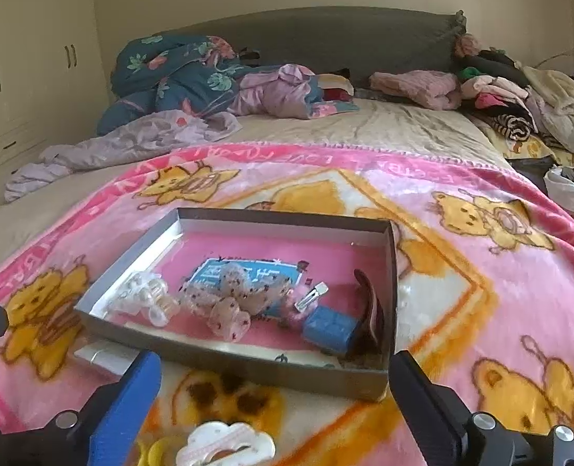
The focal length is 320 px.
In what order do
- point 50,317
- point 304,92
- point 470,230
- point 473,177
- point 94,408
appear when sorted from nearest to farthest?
point 94,408 → point 50,317 → point 470,230 → point 473,177 → point 304,92

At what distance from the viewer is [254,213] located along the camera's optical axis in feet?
1.406

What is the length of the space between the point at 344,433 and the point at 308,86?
1227 millimetres

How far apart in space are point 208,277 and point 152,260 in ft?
0.319

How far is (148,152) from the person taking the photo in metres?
0.908

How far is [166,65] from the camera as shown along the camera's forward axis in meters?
1.254

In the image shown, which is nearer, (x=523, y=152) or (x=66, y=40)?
(x=523, y=152)

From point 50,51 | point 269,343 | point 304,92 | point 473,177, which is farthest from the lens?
point 50,51

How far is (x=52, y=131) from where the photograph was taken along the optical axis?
198.7 centimetres

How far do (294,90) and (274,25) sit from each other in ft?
3.354

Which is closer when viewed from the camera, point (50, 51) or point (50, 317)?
point (50, 317)

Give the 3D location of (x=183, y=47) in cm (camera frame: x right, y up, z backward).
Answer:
(-47.7, 90.5, -129.4)

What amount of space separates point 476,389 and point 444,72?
6.024ft

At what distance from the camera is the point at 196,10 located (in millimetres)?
1984

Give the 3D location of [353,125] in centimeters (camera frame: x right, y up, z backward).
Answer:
(23.1, 37.9, -106.8)

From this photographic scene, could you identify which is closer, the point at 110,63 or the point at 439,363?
the point at 439,363

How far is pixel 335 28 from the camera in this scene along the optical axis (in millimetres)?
1715

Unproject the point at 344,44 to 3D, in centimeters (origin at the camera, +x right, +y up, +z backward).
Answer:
(36.3, 118.4, -173.3)

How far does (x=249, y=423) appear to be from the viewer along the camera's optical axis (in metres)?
0.210

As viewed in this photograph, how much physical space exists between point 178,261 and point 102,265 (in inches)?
4.74

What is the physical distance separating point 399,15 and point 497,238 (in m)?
1.858

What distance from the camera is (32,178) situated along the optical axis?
873mm

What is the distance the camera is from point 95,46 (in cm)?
218.3
